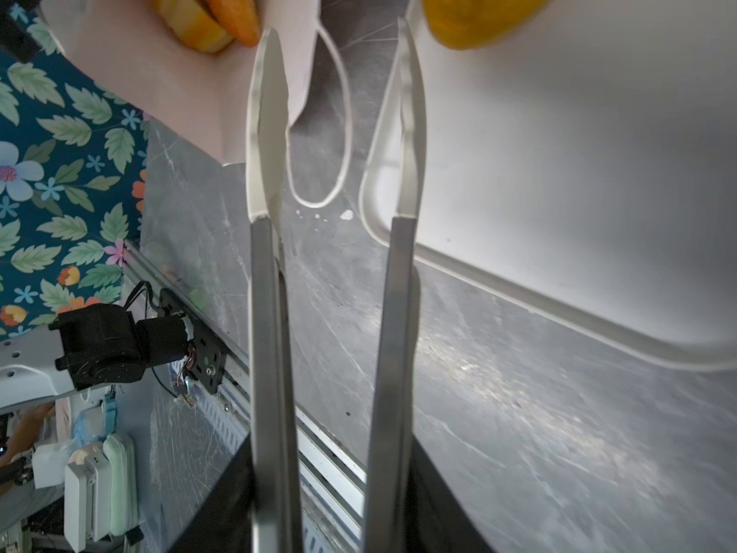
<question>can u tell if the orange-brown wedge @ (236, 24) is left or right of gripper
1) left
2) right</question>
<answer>1</answer>
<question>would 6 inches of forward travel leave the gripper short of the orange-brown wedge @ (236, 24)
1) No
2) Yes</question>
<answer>2</answer>
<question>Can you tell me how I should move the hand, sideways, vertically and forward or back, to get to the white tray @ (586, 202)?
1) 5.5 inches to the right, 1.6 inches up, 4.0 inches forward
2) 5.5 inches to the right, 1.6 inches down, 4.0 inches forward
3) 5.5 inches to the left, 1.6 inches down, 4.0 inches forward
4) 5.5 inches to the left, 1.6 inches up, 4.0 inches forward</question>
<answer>1</answer>
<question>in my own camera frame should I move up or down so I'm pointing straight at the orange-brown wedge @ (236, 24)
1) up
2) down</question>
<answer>1</answer>
